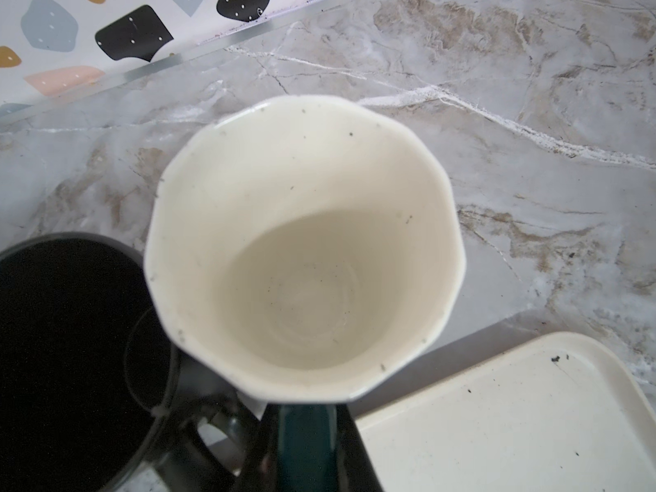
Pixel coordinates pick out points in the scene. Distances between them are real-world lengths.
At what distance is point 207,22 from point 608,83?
0.34 m

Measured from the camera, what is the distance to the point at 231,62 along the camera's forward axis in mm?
238

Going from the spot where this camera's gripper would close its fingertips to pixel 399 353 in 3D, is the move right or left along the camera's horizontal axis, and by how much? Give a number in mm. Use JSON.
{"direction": "right", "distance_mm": 23}

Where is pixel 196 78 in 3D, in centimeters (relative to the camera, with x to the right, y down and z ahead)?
(-11.2, -13.1, 23.2)

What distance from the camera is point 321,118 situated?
9.0cm

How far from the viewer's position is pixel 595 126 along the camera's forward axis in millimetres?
229

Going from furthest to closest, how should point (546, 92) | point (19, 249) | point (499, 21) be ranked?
1. point (499, 21)
2. point (546, 92)
3. point (19, 249)

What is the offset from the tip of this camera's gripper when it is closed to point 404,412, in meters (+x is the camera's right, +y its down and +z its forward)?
(0.051, 0.037, 0.070)

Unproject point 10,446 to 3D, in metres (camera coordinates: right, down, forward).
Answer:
(-0.107, 0.063, 0.083)

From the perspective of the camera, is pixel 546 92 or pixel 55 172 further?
pixel 546 92

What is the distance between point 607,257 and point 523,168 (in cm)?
7.7

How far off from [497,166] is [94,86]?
33.7 centimetres

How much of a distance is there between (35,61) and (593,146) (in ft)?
1.46

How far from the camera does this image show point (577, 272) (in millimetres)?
194

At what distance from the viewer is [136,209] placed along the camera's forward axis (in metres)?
0.20

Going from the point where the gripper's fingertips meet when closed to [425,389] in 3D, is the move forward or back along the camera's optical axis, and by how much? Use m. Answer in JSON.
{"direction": "forward", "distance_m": 0.071}

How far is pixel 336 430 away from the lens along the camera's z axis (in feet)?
0.22

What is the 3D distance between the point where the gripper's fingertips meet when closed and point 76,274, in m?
0.10

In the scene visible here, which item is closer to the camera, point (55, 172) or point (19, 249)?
point (19, 249)

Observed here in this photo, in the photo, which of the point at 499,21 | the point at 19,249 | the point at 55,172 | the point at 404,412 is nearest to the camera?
the point at 19,249

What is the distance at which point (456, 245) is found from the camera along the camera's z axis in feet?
0.24

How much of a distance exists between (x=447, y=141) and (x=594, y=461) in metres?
0.20

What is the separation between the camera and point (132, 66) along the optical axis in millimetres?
249

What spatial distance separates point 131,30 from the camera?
23.5 centimetres

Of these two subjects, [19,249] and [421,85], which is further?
[421,85]

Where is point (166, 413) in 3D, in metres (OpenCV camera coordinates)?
(-0.047, 0.045, 0.074)

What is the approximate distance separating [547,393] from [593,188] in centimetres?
14.2
